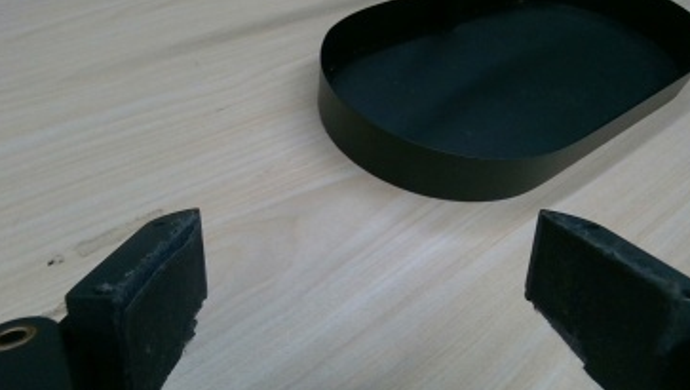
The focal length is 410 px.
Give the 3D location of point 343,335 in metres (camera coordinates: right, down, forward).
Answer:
(-0.001, 0.055, 0.161)

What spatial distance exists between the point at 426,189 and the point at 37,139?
20.8cm

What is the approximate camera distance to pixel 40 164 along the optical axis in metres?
0.204

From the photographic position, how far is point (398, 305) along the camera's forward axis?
0.562ft

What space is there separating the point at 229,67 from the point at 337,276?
6.67 inches

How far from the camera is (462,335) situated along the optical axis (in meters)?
0.165

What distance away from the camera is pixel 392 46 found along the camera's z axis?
29.8 centimetres

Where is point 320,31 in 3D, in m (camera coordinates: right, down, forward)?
(-0.019, -0.123, 0.313)

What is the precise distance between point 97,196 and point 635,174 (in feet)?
0.943

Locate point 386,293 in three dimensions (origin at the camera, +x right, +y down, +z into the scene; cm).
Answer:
(1.7, 4.2, 17.4)

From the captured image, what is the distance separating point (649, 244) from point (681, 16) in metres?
0.220

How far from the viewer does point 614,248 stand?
78mm

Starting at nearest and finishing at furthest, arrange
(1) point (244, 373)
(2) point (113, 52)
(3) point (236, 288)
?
(1) point (244, 373), (3) point (236, 288), (2) point (113, 52)

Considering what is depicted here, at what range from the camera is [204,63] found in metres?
0.274

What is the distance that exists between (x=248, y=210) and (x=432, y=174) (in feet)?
0.296

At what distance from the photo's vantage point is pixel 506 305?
0.577ft

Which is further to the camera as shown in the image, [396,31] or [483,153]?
[396,31]

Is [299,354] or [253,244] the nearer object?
[299,354]

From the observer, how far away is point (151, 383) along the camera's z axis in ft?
0.229

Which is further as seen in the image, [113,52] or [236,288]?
[113,52]

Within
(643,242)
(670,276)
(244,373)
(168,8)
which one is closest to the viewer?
(670,276)

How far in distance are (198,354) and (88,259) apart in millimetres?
67

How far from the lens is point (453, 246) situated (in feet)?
0.636
